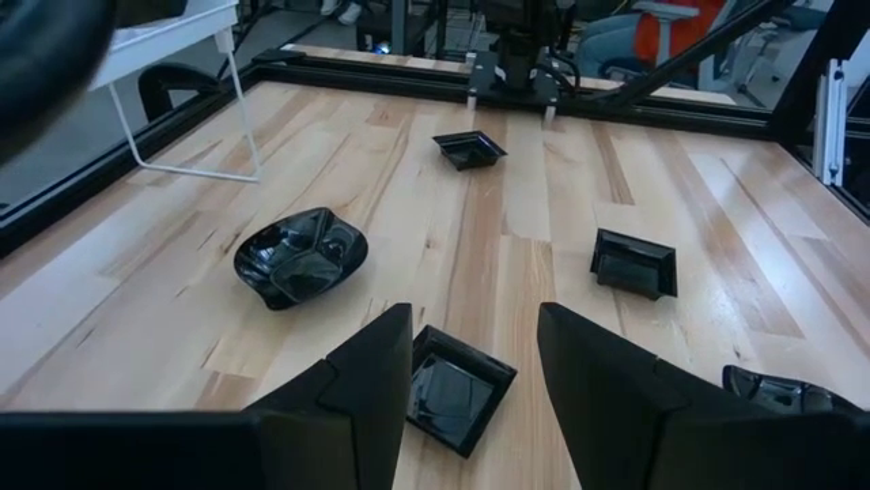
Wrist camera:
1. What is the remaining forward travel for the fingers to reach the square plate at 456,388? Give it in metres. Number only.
0.111
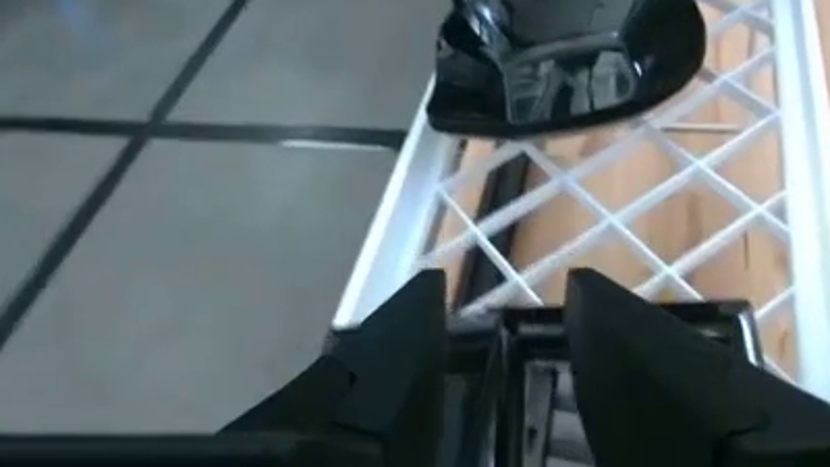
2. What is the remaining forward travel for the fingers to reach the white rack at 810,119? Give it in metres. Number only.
0.116
